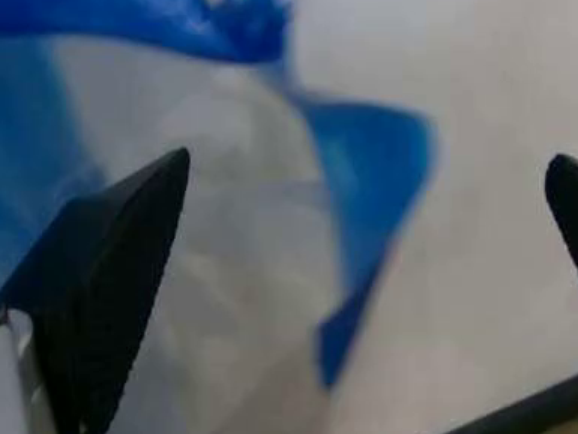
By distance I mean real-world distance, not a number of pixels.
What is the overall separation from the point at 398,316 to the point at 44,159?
0.21 meters

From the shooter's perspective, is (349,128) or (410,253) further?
(410,253)

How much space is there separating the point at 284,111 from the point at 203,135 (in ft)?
0.12

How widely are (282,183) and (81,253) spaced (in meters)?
0.15

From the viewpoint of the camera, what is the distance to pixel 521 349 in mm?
385

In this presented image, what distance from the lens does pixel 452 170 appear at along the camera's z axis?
0.850ft

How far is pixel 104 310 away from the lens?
0.303 feet

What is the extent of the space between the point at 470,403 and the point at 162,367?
0.864ft

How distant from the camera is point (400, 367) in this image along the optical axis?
34.9cm

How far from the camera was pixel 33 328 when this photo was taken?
3.17 inches

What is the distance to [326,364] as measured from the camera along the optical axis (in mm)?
324

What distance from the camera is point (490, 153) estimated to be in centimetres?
26.0

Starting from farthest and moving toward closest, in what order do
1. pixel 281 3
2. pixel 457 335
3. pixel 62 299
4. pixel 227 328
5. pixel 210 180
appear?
pixel 457 335 > pixel 227 328 > pixel 210 180 > pixel 281 3 > pixel 62 299

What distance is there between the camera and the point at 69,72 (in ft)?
0.60

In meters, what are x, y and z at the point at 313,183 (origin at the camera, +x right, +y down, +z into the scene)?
(0.013, -0.012, 0.240)

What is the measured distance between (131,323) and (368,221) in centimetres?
17.7

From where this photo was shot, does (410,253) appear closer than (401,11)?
No

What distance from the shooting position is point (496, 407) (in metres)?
0.43

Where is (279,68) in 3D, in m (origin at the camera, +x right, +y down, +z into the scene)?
(-0.003, -0.047, 0.202)

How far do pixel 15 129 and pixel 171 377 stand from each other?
14.3 centimetres

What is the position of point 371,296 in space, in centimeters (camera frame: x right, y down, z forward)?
(5.2, 3.6, 29.9)

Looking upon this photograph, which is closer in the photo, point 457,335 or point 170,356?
point 170,356

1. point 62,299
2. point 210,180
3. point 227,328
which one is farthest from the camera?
point 227,328
